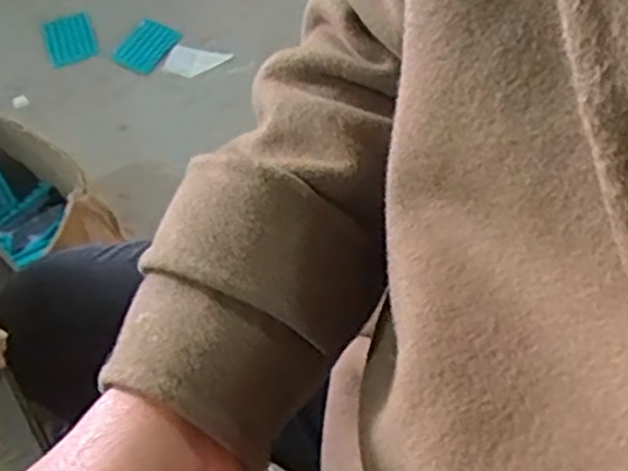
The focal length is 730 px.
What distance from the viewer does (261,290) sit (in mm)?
267

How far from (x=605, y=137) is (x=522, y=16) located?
2.97 inches

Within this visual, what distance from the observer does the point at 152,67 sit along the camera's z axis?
1399 millimetres

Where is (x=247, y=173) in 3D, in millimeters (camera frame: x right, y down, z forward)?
(-26, -24, 281)

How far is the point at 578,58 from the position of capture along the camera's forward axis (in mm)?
129

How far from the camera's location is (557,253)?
21.1 centimetres

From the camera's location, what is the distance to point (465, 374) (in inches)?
8.78

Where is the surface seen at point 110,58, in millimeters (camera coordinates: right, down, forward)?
(-403, -352, 1423)

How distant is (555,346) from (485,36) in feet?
0.302

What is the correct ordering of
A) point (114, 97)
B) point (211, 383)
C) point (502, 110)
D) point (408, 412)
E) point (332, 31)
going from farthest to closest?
point (114, 97)
point (332, 31)
point (211, 383)
point (408, 412)
point (502, 110)

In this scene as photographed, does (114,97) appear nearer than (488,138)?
No

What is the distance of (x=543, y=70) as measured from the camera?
0.635 feet

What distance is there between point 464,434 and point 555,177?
0.078m

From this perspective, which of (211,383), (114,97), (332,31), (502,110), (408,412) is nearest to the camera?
(502,110)

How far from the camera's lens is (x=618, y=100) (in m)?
0.126

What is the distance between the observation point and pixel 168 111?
4.399 ft

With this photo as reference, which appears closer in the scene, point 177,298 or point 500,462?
point 500,462

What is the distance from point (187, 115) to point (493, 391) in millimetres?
1194

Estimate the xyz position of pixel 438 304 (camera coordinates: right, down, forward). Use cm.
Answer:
(4.0, 2.2, 23.8)

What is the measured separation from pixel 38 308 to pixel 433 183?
0.303m

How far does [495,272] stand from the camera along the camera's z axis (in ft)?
0.776

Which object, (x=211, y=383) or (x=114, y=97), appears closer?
(x=211, y=383)

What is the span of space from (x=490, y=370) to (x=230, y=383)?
0.090m
